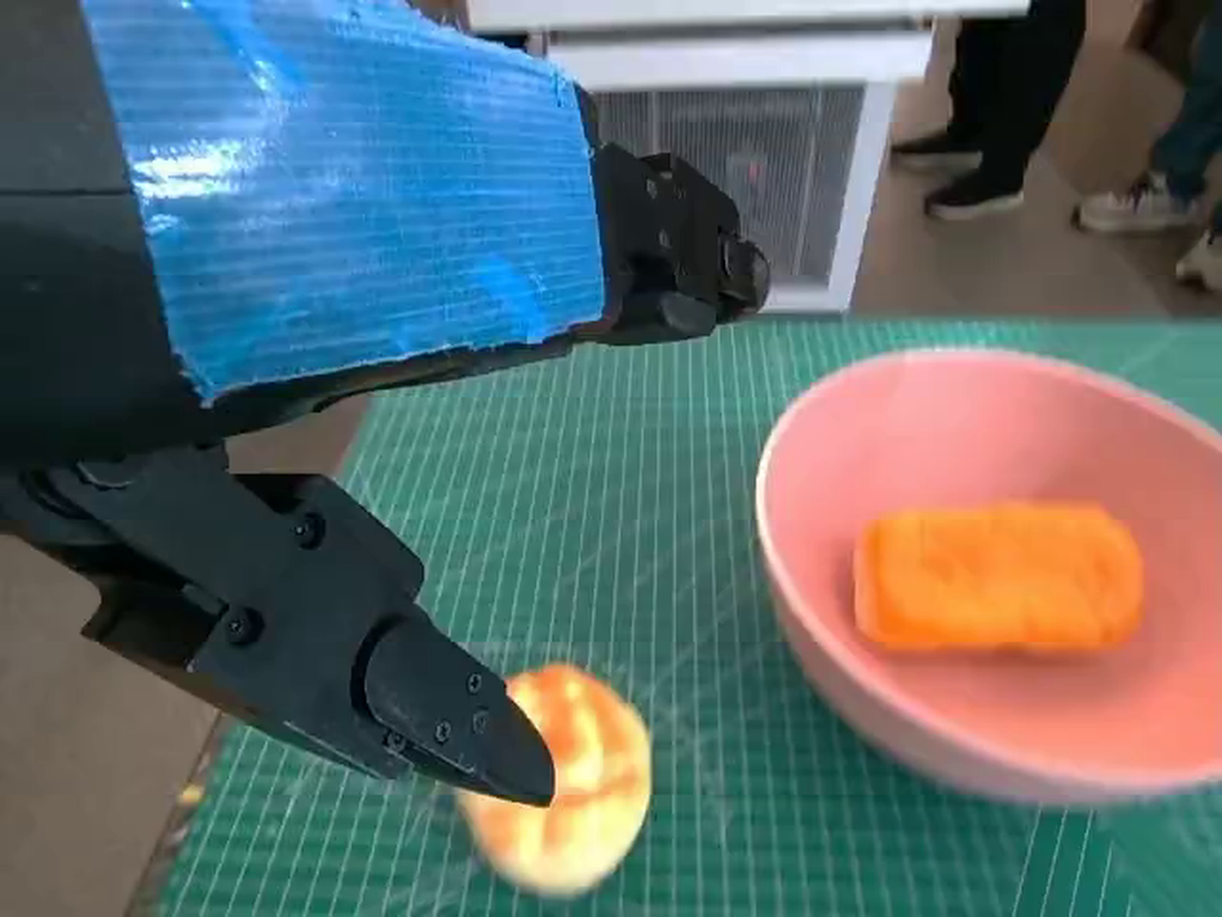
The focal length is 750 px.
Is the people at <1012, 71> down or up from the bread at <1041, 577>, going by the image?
up
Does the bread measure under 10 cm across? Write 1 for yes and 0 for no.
1
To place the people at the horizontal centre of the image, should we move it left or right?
left
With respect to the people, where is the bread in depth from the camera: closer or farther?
closer
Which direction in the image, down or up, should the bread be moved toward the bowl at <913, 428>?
up
